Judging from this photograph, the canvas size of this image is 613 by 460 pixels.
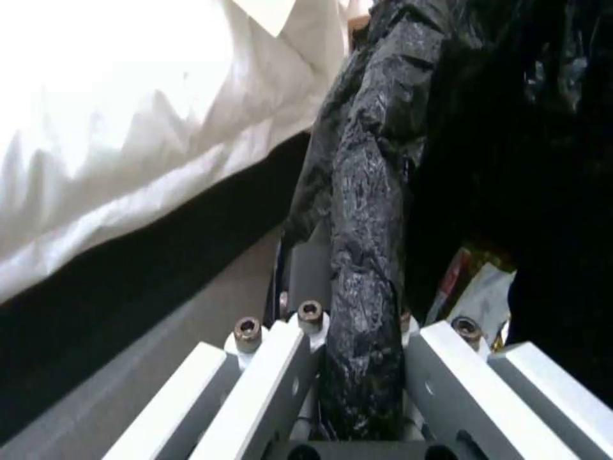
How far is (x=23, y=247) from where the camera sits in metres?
0.251

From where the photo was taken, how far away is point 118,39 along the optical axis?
29.2 centimetres

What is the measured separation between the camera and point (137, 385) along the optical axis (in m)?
0.393

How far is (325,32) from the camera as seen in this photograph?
440 mm

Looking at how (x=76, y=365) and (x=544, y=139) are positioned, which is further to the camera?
(x=76, y=365)

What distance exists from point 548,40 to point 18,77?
0.359m

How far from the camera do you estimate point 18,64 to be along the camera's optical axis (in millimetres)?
240

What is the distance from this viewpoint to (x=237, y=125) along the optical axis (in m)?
0.405

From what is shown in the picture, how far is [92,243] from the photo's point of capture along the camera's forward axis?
297 mm

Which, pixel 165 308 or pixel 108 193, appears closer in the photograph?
pixel 108 193

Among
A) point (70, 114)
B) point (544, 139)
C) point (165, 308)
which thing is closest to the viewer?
point (544, 139)

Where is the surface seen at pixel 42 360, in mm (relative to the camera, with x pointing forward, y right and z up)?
(307, -264, -95)

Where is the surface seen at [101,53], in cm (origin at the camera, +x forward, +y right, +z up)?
(28.2, -18.8, 12.2)

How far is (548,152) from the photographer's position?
18.7 cm

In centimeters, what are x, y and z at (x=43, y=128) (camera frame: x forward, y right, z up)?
(24.9, -21.4, 6.3)

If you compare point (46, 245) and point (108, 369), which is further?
point (108, 369)

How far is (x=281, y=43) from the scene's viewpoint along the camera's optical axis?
438 millimetres

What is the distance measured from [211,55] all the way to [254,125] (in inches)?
3.50

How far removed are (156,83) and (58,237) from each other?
0.141 m

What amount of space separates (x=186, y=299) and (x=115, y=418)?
13.4cm

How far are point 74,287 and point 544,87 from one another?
1.356 feet

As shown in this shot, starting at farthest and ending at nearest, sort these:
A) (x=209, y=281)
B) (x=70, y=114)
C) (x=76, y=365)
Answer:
(x=209, y=281) → (x=76, y=365) → (x=70, y=114)

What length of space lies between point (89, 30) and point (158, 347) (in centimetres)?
28.6
